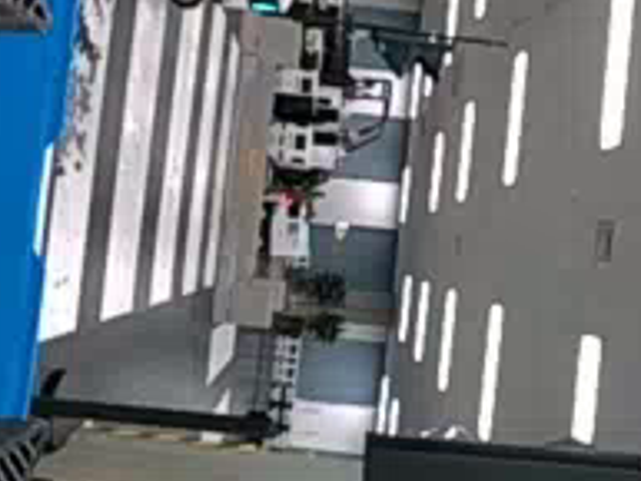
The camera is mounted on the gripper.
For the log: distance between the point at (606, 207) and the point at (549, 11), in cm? ~246 centimeters
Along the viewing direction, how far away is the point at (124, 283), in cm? ~377 centimeters
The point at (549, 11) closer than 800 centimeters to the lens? yes
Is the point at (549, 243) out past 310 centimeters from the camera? yes
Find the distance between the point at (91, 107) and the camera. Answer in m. ~2.97 meters
